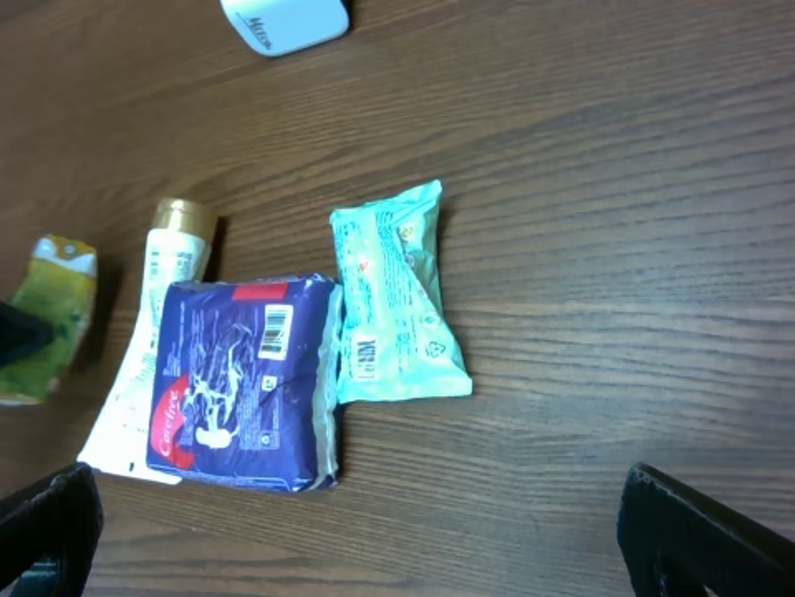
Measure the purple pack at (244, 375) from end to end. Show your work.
True size ≈ 12.1 cm
Edges: (241, 487), (247, 284)
Apparent size = √((247 - 241)² + (487 - 284)²) = 203 px
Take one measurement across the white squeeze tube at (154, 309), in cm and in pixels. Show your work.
True size ≈ 20.9 cm
Edges: (127, 476), (173, 200)
Apparent size = √((173 - 127)² + (476 - 200)²) = 280 px
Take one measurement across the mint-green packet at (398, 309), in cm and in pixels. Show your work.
True size ≈ 12.2 cm
Edges: (391, 197), (405, 398)
Apparent size = √((405 - 391)² + (398 - 197)²) = 201 px
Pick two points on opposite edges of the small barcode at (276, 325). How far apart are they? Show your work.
True size ≈ 3.1 cm
Edges: (272, 358), (280, 305)
Apparent size = √((280 - 272)² + (358 - 305)²) = 54 px
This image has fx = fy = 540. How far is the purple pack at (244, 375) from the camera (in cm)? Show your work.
Depth = focal length · true size / apparent size = 540 · 12.1 / 203 = 32.2 cm
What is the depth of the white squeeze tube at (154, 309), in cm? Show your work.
Depth = focal length · true size / apparent size = 540 · 20.9 / 280 = 40.3 cm
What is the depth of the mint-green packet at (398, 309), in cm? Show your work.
Depth = focal length · true size / apparent size = 540 · 12.2 / 201 = 32.8 cm
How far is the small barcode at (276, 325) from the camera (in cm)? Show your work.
Depth = focal length · true size / apparent size = 540 · 3.1 / 54 = 31.0 cm
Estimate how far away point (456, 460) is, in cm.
31.6
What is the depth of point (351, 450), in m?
0.347
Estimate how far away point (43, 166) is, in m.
0.566
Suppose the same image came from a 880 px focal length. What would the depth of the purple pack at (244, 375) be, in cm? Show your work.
Depth = focal length · true size / apparent size = 880 · 12.1 / 203 = 52.5 cm
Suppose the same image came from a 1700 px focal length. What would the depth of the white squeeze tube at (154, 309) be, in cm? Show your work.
Depth = focal length · true size / apparent size = 1700 · 20.9 / 280 = 126.9 cm
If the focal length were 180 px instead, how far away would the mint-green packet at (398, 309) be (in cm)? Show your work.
Depth = focal length · true size / apparent size = 180 · 12.2 / 201 = 10.9 cm
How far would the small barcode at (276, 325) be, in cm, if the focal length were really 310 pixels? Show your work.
Depth = focal length · true size / apparent size = 310 · 3.1 / 54 = 17.8 cm
